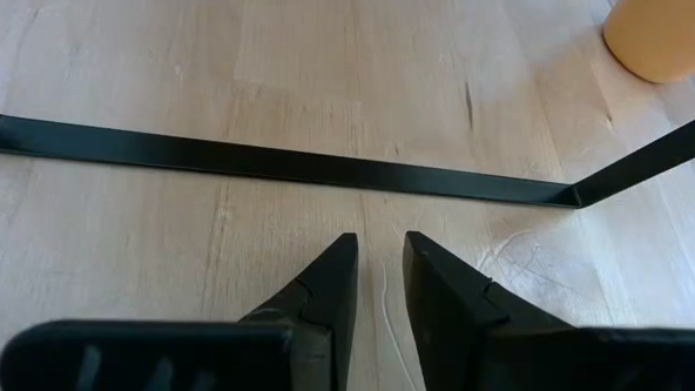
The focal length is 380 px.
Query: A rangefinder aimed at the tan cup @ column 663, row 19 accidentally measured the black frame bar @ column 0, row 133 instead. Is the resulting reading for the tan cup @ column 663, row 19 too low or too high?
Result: too low
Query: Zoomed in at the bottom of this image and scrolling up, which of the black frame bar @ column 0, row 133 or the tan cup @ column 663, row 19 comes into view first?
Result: the black frame bar
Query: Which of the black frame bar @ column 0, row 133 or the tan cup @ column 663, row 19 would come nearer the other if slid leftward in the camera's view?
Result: the tan cup
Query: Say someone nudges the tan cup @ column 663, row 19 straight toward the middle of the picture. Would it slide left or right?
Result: left
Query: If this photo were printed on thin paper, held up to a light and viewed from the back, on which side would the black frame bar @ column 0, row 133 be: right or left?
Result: right
